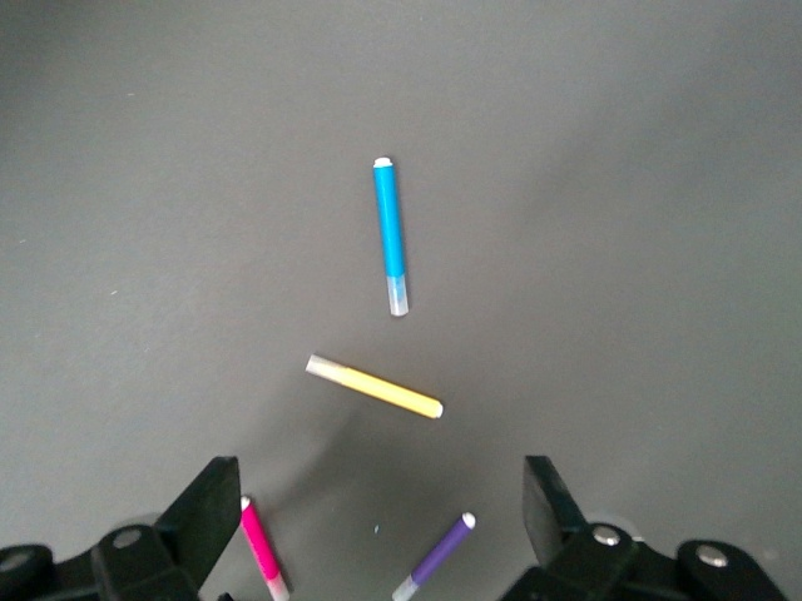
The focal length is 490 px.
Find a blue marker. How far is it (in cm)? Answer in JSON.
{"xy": [382, 168], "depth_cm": 39.2}
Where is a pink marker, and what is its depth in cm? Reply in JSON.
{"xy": [252, 526], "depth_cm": 48.9}
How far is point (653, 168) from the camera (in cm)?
40.8
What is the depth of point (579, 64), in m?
0.383
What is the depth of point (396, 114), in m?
0.390
